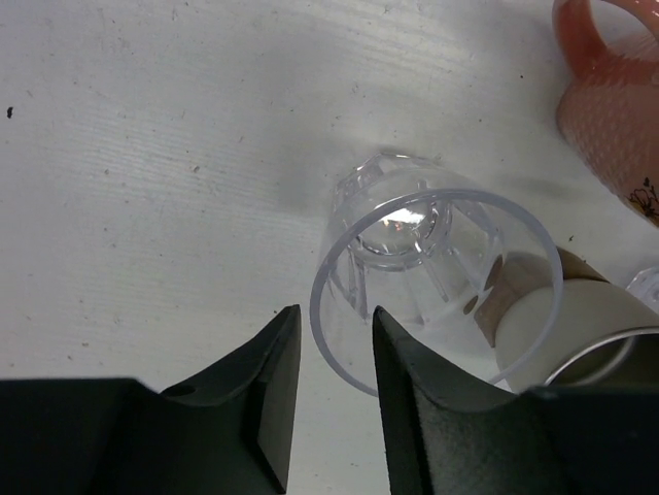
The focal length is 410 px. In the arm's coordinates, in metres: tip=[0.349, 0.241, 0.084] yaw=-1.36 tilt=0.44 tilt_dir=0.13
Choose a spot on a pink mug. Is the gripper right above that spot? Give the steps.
Pink mug: at (610, 103)
Spot straight below the gripper: (330, 235)
Gap right in the picture ≈ 0.101 m
Gap up in the picture ≈ 0.067 m
Picture right, in the arm's axes = (cos(yaw), sin(yaw)) = (cos(-1.36), sin(-1.36)) = (0.209, -0.978)
Picture up, in the arm's axes = (-sin(yaw), cos(yaw)) = (0.978, 0.209)
Move = gap right × picture right + gap up × picture up = 0.101 × (0.209, -0.978) + 0.067 × (0.978, 0.209) = (0.087, -0.085) m
Goal = tip + move = (0.349, 0.241) + (0.087, -0.085) = (0.436, 0.156) m
Distance to move = √(0.087² + (-0.085)²) = 0.122 m
Lined up (within 0.02 m)? 0.122 ≥ 0.02, so no
